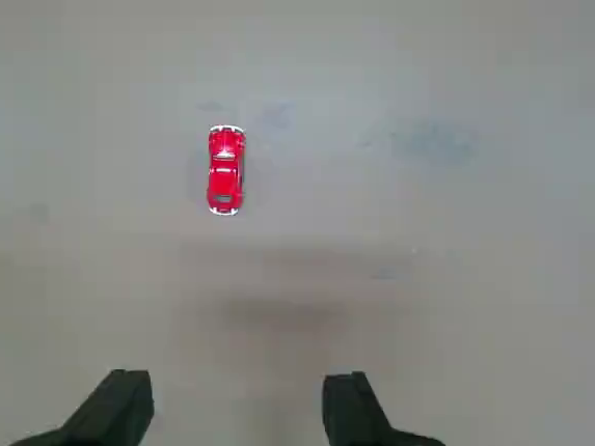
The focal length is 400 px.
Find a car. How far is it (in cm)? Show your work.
Location: (225, 170)
Opposite edges: (225, 215), (227, 126)
Apparent span = √((227 − 225)² + (215 − 126)²) = 89 px
Actual span ≈ 11.6 cm
Depth = focal length × actual span ÷ apparent span = 400 × 11.6 ÷ 89 = 52.1 cm
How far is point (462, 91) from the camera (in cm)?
50.7
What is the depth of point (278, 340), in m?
0.583
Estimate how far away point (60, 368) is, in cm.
60.6
